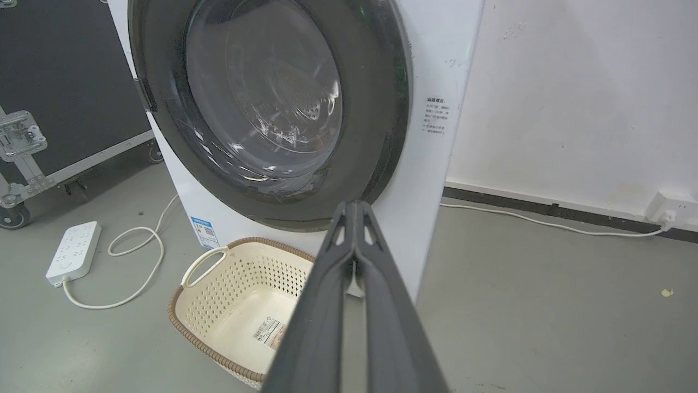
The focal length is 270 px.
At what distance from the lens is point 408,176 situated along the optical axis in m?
0.406

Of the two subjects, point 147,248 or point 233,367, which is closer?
point 233,367

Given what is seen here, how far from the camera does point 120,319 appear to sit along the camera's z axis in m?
0.609

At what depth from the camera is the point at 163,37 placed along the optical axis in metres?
0.419

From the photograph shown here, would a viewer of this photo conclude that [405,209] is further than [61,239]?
No

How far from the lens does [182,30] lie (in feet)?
1.363

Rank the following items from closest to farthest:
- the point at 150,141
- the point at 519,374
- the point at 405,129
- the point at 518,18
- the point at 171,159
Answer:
1. the point at 405,129
2. the point at 519,374
3. the point at 171,159
4. the point at 518,18
5. the point at 150,141

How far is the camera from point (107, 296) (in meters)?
0.662

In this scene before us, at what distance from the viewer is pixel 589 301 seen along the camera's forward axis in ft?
2.073

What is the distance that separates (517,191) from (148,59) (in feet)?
3.438

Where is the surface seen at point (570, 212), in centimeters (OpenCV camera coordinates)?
(74.1, 6.0, 86.1)

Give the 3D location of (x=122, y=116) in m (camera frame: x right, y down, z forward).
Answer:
(-0.900, -0.313, 1.034)

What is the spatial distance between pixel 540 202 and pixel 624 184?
0.231 meters

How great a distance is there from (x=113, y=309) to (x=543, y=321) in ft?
3.378

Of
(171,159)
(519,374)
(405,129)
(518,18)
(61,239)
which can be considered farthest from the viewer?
(61,239)

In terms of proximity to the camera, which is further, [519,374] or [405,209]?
[519,374]

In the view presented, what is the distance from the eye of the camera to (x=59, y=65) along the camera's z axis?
0.803 m

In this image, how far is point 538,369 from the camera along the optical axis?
1.689 ft

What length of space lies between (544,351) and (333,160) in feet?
1.965

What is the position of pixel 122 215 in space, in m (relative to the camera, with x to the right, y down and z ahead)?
(-0.817, 0.075, 0.946)

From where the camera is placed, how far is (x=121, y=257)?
0.772 metres

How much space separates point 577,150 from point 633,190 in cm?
22.2

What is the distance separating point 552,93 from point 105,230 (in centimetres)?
146.0
